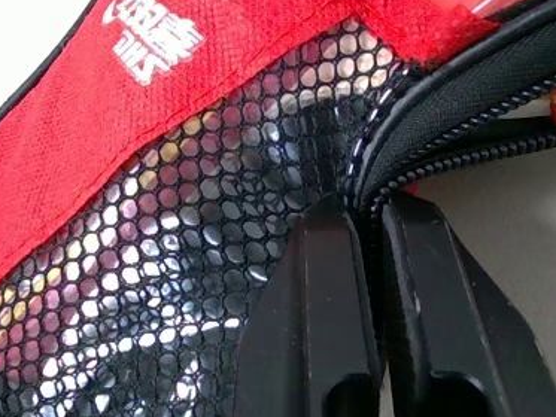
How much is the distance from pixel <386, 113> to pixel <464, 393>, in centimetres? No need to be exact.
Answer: Straight line: 4 cm.
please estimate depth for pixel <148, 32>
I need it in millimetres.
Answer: The depth is 113 mm.
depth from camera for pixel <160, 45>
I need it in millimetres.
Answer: The camera is 110 mm from pixel <160, 45>.
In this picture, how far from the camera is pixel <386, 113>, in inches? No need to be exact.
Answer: 3 in, roughly.
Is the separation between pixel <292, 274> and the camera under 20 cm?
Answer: yes
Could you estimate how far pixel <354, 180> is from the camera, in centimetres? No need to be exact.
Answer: Roughly 9 cm from the viewpoint.
